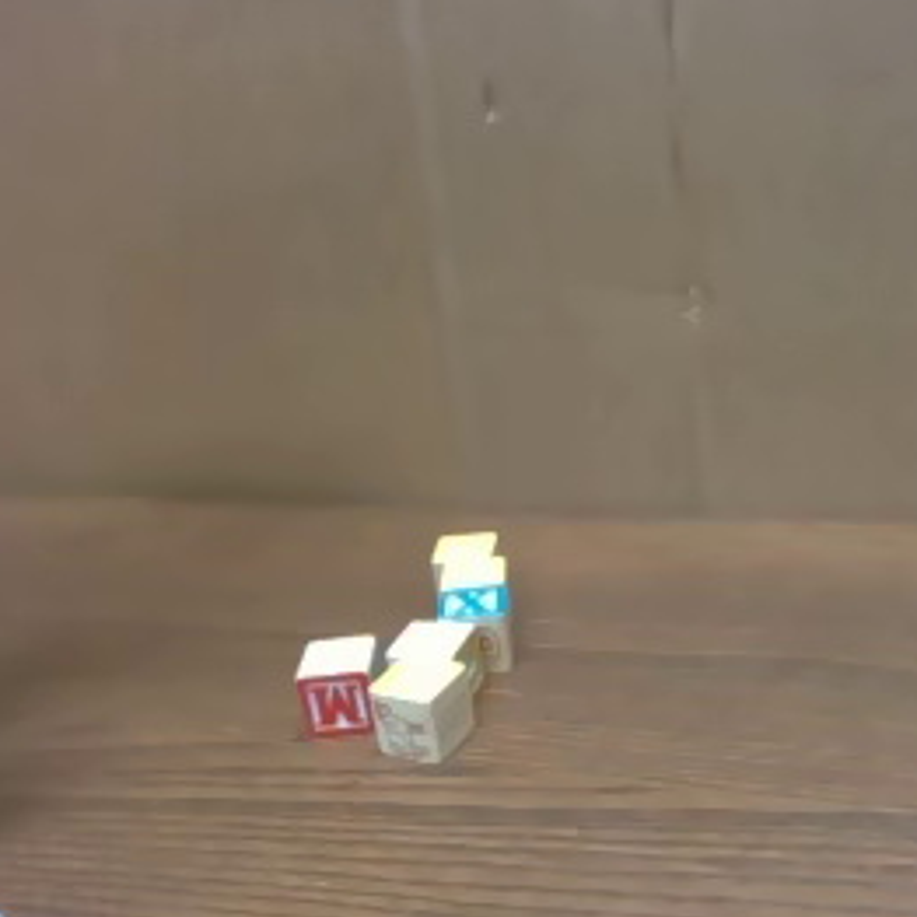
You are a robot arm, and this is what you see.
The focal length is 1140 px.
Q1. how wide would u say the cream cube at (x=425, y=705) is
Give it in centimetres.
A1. about 3.8 centimetres

